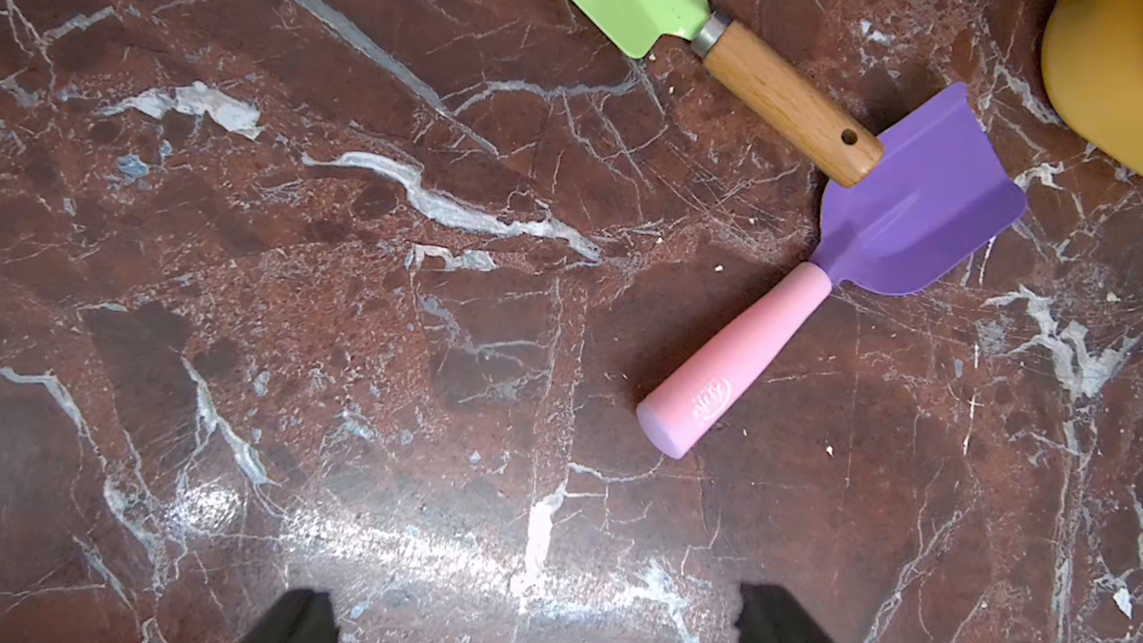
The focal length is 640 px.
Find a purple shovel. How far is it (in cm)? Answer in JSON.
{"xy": [907, 224], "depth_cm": 29.6}
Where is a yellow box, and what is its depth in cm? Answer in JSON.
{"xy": [1116, 81], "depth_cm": 27.7}
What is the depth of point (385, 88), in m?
0.26
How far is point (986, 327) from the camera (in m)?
0.32
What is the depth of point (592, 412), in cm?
27.7
